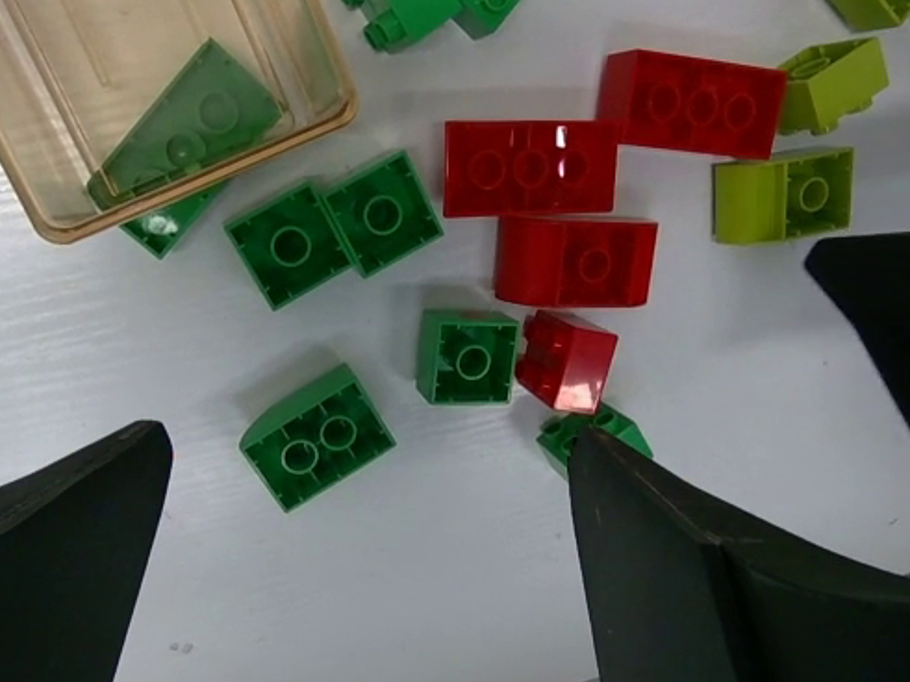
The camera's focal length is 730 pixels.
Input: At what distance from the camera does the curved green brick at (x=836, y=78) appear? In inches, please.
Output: 10.2 in.
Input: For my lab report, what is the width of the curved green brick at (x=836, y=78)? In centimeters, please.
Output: 3.7 cm.
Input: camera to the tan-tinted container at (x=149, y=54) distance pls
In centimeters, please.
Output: 23.0 cm.
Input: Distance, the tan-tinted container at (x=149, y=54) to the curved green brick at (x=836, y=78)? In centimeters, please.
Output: 23.9 cm.
